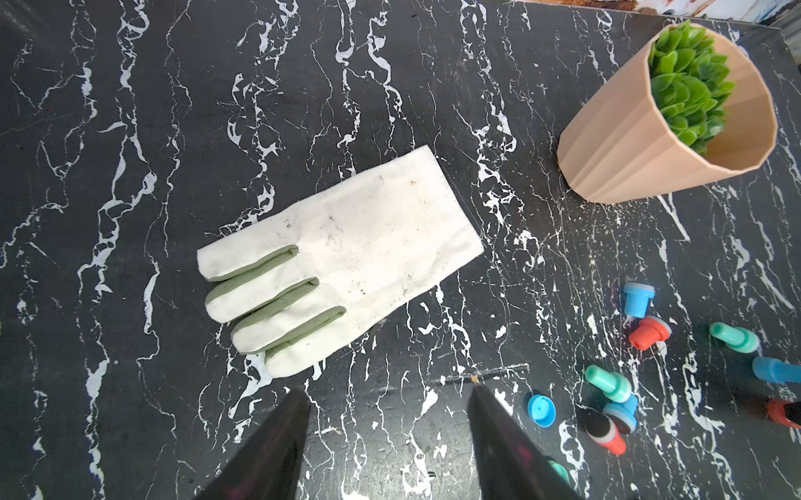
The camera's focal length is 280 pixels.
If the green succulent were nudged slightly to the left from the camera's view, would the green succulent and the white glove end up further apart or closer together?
Closer together.
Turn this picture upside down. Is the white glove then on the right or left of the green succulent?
Right.
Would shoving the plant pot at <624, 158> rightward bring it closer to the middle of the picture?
No.
